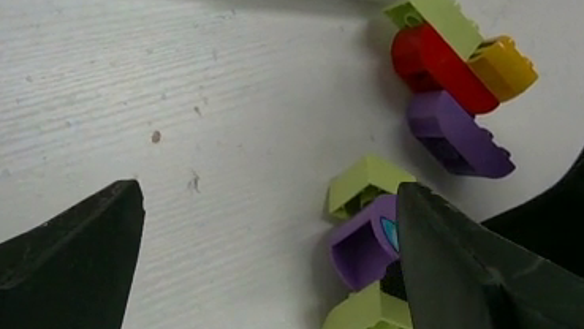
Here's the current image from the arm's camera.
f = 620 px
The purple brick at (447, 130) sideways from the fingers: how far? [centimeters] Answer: 8.5 right
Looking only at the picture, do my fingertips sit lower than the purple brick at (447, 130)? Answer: yes
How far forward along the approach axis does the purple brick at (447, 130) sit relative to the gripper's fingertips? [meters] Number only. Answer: 0.127
